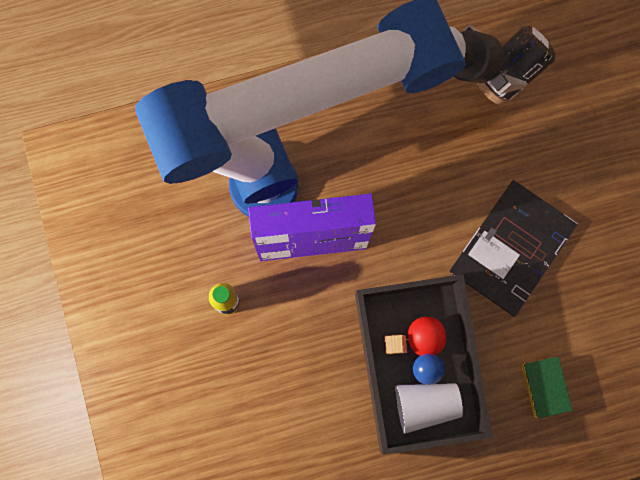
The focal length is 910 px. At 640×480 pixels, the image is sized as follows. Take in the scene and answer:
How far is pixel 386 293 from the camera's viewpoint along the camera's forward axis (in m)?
1.725

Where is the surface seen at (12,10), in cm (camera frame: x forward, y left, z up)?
(266.0, 89.9, 67.1)

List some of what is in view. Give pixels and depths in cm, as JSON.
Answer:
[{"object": "cube", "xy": [396, 344], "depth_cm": 166.8}, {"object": "bottle", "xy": [224, 298], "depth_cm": 161.6}]

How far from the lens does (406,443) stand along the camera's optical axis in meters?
1.682

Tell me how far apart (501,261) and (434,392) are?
0.295 m

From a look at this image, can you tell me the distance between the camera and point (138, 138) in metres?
1.798

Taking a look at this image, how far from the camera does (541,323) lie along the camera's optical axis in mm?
1748

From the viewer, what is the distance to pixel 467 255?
175.5 centimetres

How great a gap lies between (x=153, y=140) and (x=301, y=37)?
1.494 meters

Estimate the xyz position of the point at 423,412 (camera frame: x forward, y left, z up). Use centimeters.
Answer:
(163.3, -18.6, -31.0)

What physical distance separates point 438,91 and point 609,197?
0.396 meters

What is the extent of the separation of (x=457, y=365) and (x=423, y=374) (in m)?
0.116

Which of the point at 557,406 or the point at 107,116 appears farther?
the point at 107,116

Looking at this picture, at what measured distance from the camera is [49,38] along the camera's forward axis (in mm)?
2647

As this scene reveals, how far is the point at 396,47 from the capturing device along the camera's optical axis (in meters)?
1.353

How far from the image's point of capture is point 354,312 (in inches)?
68.76
